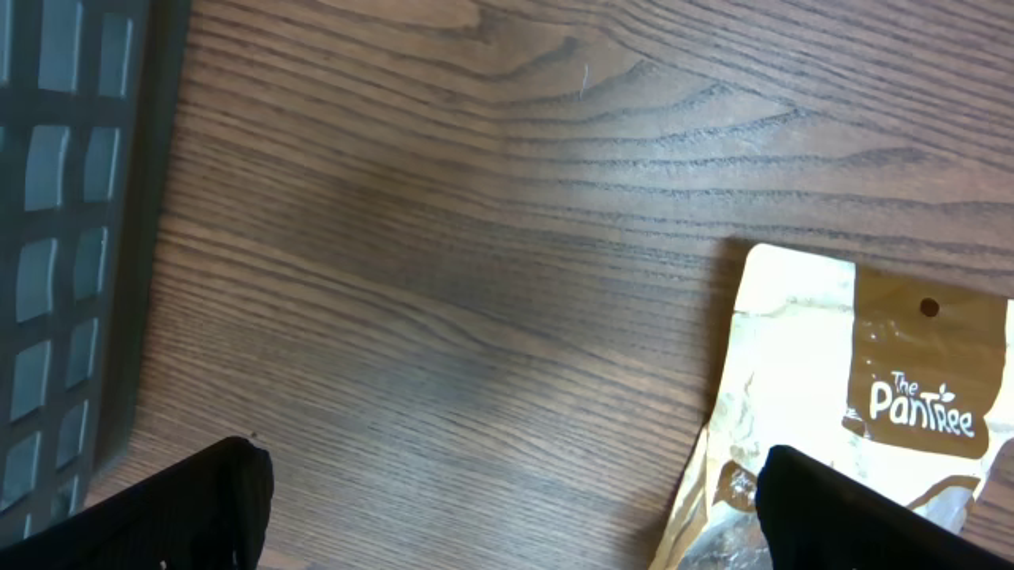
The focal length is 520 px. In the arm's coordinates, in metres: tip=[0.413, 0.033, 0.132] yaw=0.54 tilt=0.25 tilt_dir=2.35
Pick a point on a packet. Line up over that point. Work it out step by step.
Packet: at (867, 380)
Going straight down, the gripper lands at: (526, 295)
Gap right in the picture ~ 0.134 m
Gap up in the picture ~ -0.023 m
Picture right, in the arm's axes = (cos(yaw), sin(yaw)) = (cos(0.54), sin(0.54)) = (0.858, 0.514)
Picture up, in the arm's axes = (-sin(yaw), cos(yaw)) = (-0.514, 0.858)
Move = gap right * picture right + gap up * picture up = 0.134 * (0.858, 0.514) + (-0.023) * (-0.514, 0.858) = (0.127, 0.049) m
Goal = tip + move = (0.413, 0.033) + (0.127, 0.049) = (0.540, 0.082) m
Distance to move = sqrt(0.127**2 + 0.049**2) = 0.136 m
Already lined up (within 0.02 m)? 0.136 >= 0.02, so no
